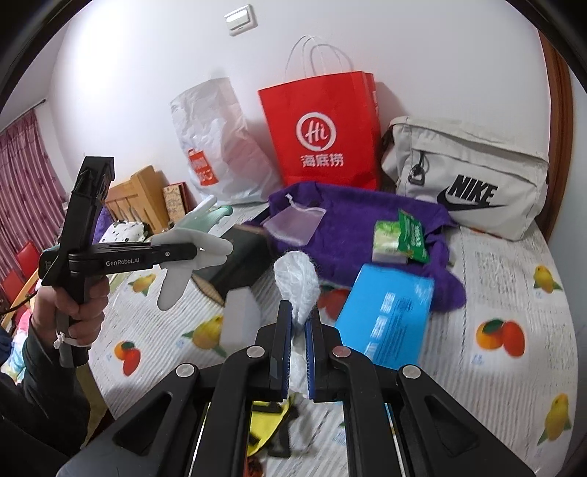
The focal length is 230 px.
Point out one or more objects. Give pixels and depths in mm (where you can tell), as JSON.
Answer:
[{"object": "white sponge block", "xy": [240, 317], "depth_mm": 240}, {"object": "white mesh cloth", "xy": [298, 281]}]

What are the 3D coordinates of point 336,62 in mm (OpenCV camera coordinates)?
(88, -435, 385)

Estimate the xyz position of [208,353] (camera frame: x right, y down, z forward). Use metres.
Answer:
(-0.119, 0.137, 0.261)

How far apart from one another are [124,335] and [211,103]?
49.4 cm

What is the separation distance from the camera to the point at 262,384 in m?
0.064

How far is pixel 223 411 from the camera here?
0.046 metres

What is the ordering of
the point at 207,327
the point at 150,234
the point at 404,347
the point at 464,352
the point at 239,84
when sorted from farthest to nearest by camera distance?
the point at 150,234 > the point at 239,84 > the point at 207,327 > the point at 464,352 > the point at 404,347

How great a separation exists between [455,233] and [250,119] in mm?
594

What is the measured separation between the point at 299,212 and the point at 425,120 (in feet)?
0.986

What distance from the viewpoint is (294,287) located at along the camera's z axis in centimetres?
11.7

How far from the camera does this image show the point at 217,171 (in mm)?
479

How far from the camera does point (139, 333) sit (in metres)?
0.300

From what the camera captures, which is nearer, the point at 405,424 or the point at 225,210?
the point at 405,424

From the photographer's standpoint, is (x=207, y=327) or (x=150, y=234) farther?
(x=150, y=234)

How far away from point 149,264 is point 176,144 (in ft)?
2.644

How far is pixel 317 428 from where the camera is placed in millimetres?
170

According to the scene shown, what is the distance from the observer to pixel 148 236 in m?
1.120

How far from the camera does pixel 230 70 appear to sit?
18.76 inches
